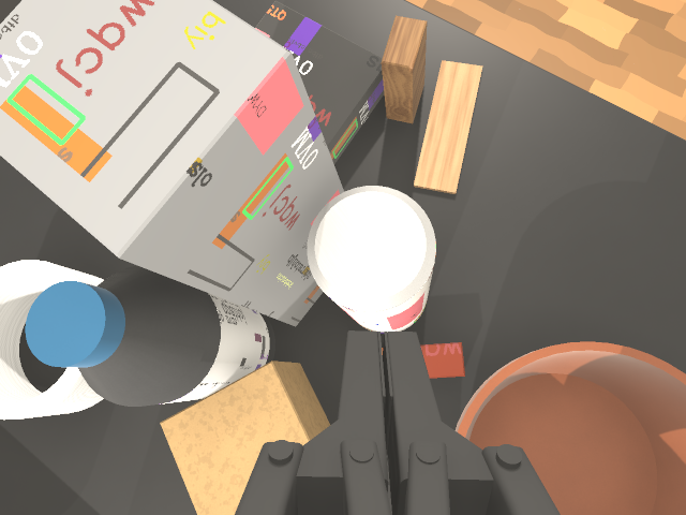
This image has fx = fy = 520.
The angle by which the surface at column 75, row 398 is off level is 90 deg.
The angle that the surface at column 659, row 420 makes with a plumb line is 14 deg.
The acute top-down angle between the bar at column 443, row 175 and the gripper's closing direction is 77 deg.
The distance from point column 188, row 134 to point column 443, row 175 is 236 millimetres.
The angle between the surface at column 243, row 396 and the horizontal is 0 deg.
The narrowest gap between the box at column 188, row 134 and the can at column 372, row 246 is 7 millimetres.
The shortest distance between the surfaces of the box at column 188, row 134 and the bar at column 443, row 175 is 50 millimetres.
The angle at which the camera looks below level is 76 deg.
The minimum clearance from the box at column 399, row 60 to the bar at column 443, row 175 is 8 millimetres.
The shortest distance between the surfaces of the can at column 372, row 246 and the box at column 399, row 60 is 93 millimetres.
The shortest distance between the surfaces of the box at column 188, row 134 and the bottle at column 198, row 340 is 6 millimetres.
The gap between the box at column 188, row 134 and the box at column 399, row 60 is 80 millimetres.
